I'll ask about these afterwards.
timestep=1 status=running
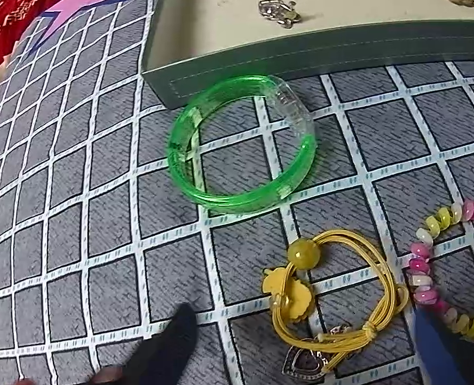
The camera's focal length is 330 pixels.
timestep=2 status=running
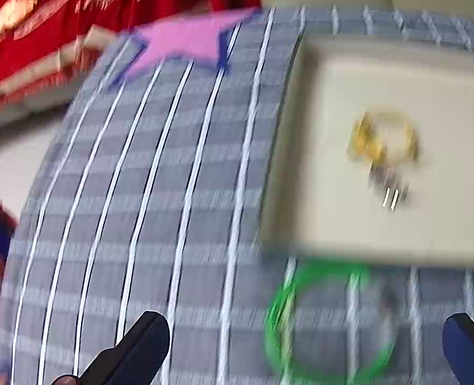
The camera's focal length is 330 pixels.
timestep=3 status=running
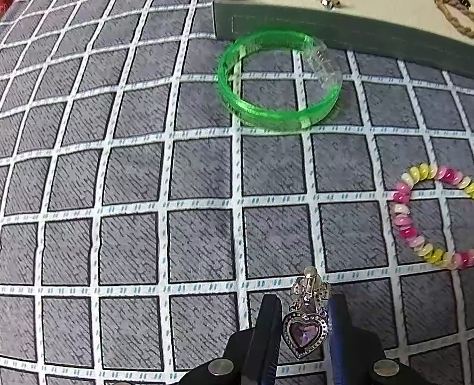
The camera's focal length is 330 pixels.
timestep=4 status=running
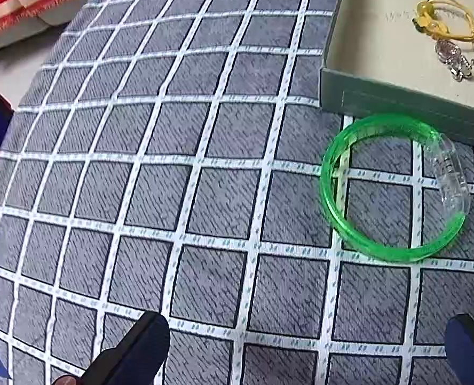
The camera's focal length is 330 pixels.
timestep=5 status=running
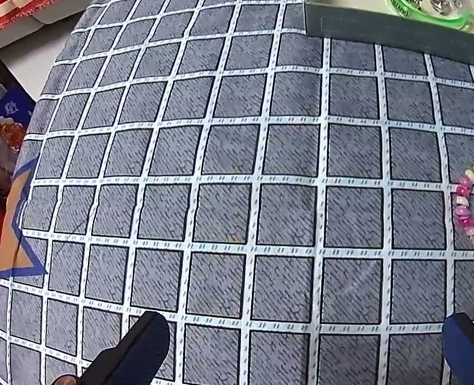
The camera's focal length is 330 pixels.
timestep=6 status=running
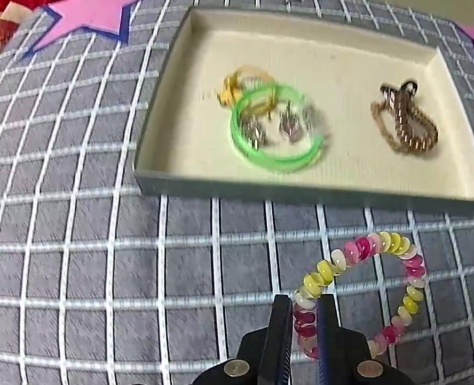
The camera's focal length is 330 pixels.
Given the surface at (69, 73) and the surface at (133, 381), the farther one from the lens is the surface at (69, 73).
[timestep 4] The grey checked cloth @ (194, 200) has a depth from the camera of 173 mm.
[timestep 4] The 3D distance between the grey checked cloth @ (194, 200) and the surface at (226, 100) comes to 65 mm.
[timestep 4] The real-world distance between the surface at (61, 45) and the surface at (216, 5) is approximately 155 mm.
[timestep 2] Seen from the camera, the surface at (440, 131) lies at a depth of 224 mm.
